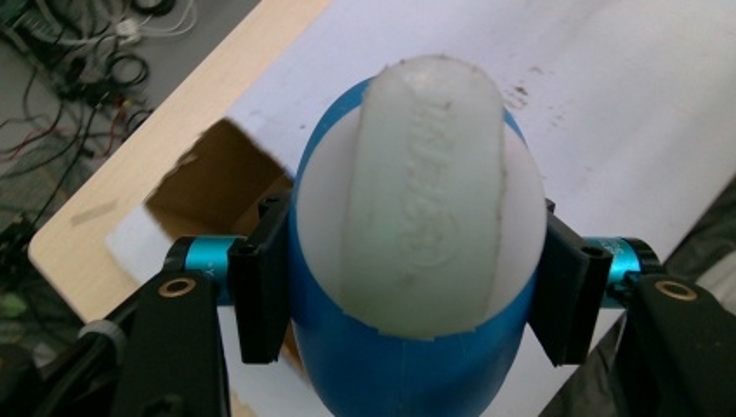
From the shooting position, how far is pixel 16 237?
46.44 inches

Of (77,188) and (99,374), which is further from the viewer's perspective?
(77,188)

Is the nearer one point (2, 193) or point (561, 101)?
point (561, 101)

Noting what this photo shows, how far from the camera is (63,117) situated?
125.0 centimetres

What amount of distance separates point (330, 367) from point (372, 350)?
1.4cm

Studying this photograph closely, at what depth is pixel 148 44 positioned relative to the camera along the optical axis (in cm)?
131.2

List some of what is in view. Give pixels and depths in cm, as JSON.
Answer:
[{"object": "white cap", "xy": [429, 186], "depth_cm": 6.2}]

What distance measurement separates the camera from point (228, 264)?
0.250ft

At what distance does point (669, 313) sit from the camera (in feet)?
0.20

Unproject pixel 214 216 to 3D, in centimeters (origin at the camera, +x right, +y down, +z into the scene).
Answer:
(-16.1, 0.8, 39.3)

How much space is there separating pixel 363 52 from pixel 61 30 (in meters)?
1.39

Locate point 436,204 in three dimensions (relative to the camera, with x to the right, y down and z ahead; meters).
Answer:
(0.011, -0.001, 0.062)

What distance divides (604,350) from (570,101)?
29.2 centimetres

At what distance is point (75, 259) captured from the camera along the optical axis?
0.48 metres

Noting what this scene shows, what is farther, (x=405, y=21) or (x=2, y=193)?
(x=2, y=193)

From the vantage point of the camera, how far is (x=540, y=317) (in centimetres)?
9.0

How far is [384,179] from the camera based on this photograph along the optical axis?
6.3cm

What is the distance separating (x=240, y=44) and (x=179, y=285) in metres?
0.52
